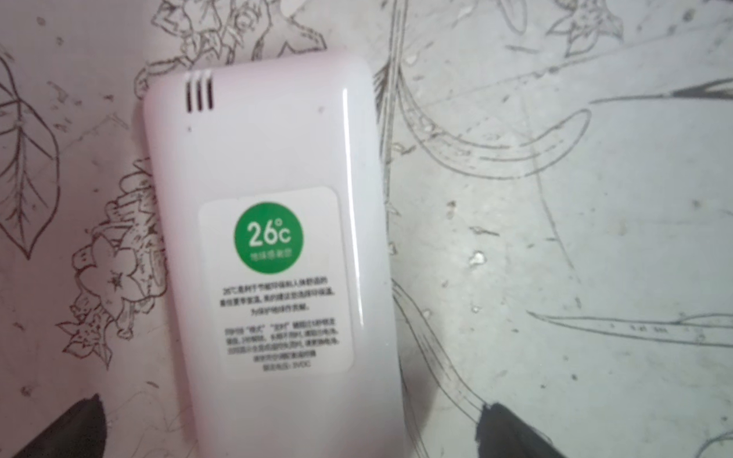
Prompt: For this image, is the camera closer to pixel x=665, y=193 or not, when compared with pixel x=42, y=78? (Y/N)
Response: N

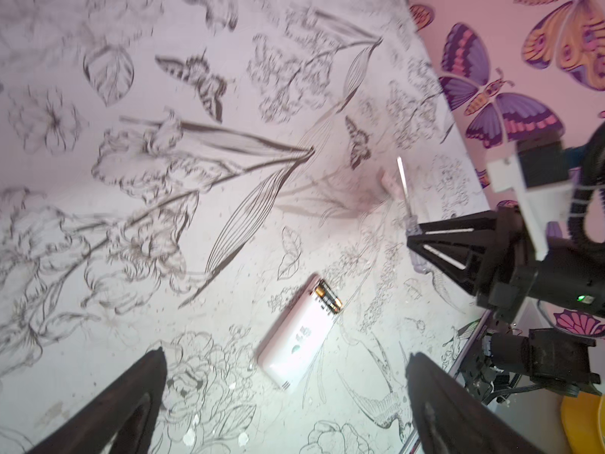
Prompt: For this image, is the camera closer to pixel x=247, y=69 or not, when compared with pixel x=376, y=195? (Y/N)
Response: Y

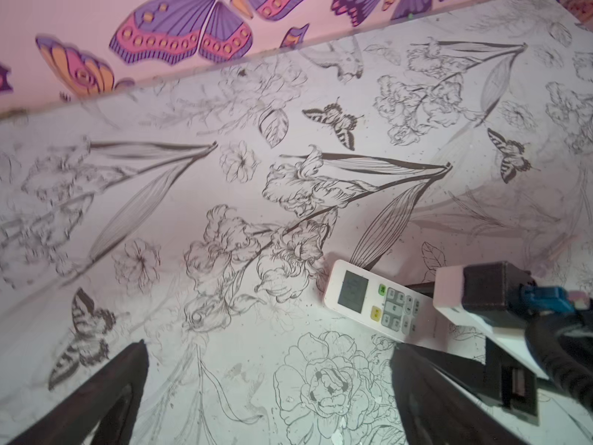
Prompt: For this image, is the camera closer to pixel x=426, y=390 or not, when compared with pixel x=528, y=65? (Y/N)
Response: Y

